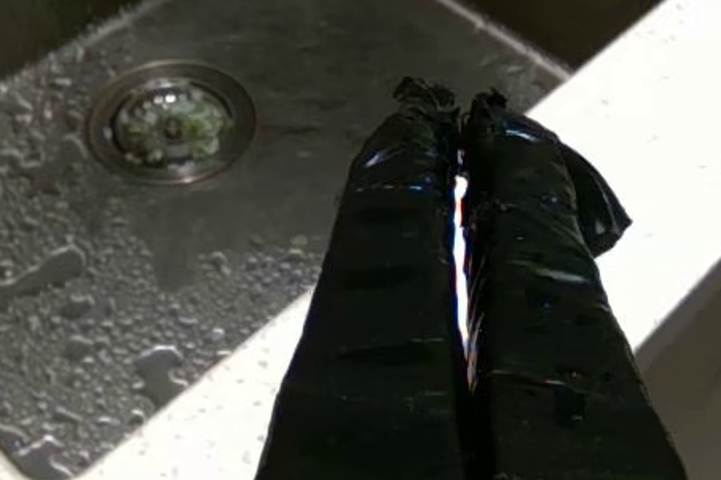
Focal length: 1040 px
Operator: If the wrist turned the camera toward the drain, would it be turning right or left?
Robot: Left
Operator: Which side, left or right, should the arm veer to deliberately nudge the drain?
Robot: Left
